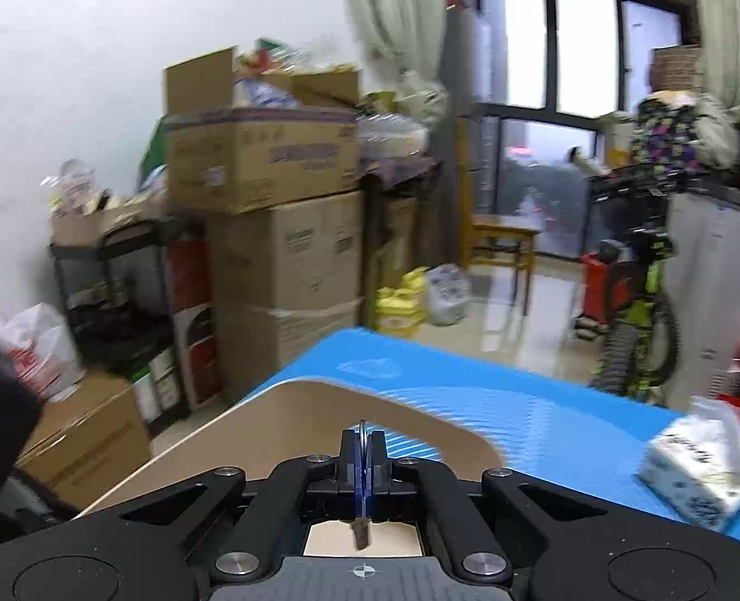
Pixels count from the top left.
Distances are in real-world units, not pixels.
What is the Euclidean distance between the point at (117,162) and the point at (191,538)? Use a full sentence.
The point at (191,538) lies at a distance from the point at (117,162) of about 1.450 metres.
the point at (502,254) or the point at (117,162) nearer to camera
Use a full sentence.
The point at (502,254) and the point at (117,162) differ in depth, and the closer of them is the point at (117,162).
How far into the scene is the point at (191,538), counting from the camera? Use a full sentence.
The point at (191,538) appears at a camera distance of 0.058 metres.
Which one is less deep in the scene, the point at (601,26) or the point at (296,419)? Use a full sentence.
Of the point at (601,26) and the point at (296,419), the camera is closer to the point at (296,419).
